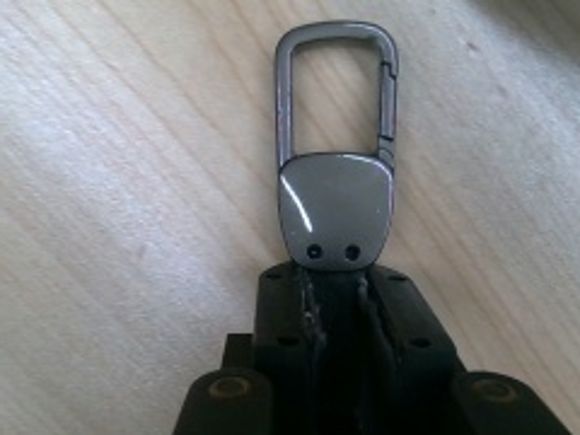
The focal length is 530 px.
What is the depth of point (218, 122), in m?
0.099
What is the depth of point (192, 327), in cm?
11.2
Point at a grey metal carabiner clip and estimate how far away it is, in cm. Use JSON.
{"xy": [334, 199], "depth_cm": 8.3}
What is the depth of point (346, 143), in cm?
9.9
